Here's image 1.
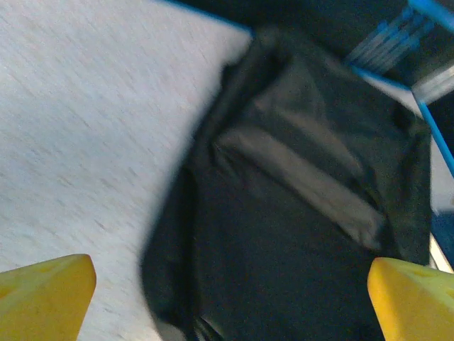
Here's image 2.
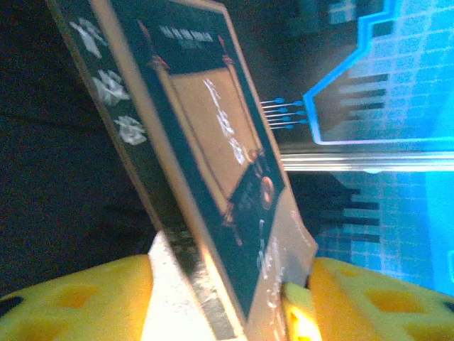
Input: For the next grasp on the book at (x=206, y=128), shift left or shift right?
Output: left
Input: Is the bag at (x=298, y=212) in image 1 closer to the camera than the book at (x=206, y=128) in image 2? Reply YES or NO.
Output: NO.
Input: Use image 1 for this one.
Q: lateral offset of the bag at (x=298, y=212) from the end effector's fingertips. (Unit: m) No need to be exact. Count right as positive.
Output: +0.07
